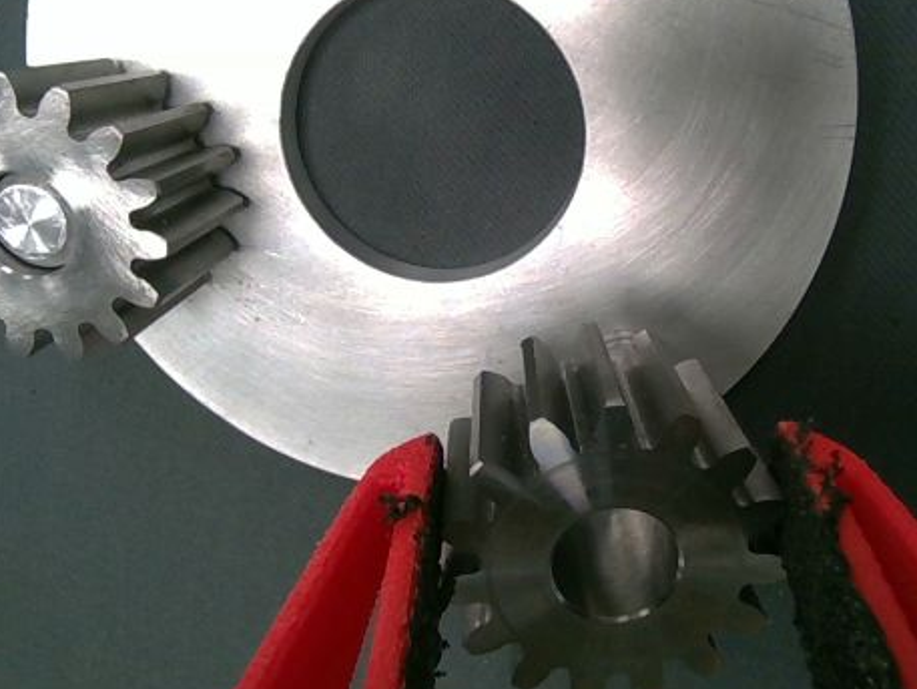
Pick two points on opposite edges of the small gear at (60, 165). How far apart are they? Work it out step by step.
Actual size ~ 4.1 cm
Opposite edges: (48, 66), (84, 349)
Size in pixels = sqrt((84 - 48)**2 + (349 - 66)**2) = 285 px
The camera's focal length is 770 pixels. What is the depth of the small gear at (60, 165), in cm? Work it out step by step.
Depth = focal length * actual size / size in pixels = 770 * 4.1 / 285 = 11.1 cm
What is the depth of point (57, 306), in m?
0.11
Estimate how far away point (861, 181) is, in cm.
13.3
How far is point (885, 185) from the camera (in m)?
0.13
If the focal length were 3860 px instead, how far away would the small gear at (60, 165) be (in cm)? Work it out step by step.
Depth = focal length * actual size / size in pixels = 3860 * 4.1 / 285 = 55.5 cm
